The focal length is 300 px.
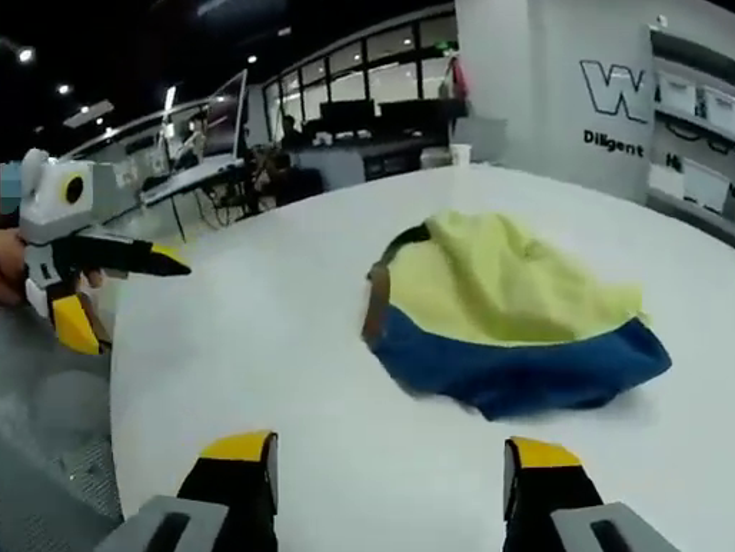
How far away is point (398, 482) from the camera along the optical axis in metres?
0.145

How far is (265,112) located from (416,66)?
3.722m

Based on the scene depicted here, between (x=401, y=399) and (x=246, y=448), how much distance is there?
0.137 m

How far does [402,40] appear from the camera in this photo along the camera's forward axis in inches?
125.44

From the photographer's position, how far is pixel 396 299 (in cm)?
27.2

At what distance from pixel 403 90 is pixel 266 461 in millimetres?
4379

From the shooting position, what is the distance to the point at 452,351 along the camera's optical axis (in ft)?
0.707

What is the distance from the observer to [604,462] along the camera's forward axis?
0.121 meters

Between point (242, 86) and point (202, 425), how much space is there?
2.401 ft

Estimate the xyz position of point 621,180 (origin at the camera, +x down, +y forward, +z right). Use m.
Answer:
(-0.833, 1.723, 2.024)

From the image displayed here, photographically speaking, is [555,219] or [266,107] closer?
[555,219]

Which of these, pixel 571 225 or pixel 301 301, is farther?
pixel 571 225

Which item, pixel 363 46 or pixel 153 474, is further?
pixel 363 46

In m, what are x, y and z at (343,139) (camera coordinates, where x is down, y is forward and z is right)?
(-1.303, 2.674, -0.235)

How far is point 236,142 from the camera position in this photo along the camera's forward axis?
64.3 centimetres

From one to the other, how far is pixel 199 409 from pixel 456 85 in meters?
2.833

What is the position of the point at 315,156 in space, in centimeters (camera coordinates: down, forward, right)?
(-108.6, 257.4, -47.8)

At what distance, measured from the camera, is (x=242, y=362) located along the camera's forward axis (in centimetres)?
24.8

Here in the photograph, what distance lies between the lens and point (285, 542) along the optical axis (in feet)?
0.370

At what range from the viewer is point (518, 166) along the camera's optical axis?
7.260 feet

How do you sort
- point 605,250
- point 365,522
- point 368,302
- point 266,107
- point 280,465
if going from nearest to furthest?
1. point 365,522
2. point 280,465
3. point 368,302
4. point 605,250
5. point 266,107

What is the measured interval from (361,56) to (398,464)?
508.8 centimetres

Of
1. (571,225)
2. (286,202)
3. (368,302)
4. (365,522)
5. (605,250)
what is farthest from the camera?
(286,202)
